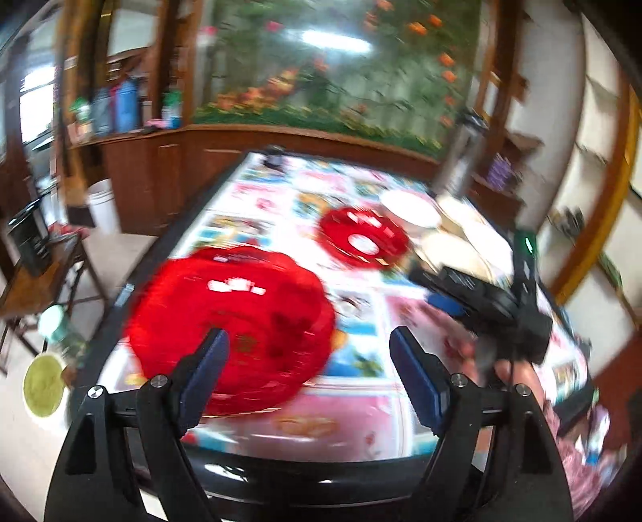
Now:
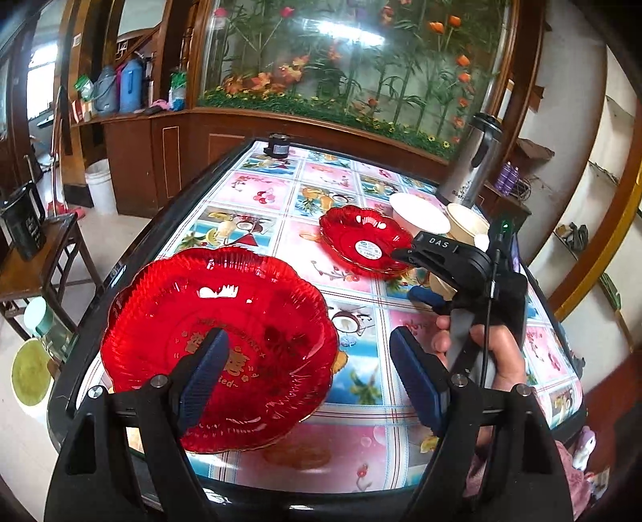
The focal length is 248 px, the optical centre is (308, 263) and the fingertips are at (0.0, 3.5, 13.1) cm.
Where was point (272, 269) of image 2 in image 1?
[277, 264]
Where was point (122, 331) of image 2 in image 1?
[142, 326]
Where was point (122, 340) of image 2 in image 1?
[143, 332]
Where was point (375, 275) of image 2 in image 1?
[371, 266]
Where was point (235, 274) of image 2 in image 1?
[243, 270]
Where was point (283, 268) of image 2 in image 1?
[287, 264]
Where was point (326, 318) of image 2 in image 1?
[328, 304]
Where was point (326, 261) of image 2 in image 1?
[325, 256]
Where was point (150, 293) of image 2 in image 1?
[167, 291]
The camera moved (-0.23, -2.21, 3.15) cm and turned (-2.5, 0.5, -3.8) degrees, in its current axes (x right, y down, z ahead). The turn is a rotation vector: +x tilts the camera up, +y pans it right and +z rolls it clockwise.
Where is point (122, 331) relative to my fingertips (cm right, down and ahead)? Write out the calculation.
Match in image 1: (142, 326)
Lens distortion: too large to triangulate
Depth ≈ 16.3 cm
Right of the camera ≈ -16.1 cm
Down from the camera ≈ 5.9 cm
Offset = (right, down, depth) - fingertips = (-16.1, 5.9, 16.3) - (0.0, 3.5, 13.1) = (-16.1, 2.4, 3.2) cm
Between the fingers? no
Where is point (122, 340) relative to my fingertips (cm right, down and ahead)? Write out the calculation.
Match in image 1: (143, 332)
Lens distortion: too large to triangulate
Depth ≈ 15.9 cm
Right of the camera ≈ -15.8 cm
Down from the camera ≈ 6.6 cm
Offset = (right, down, depth) - fingertips = (-15.8, 6.6, 15.9) - (0.0, 3.5, 13.1) = (-15.8, 3.1, 2.8) cm
Between the fingers? no
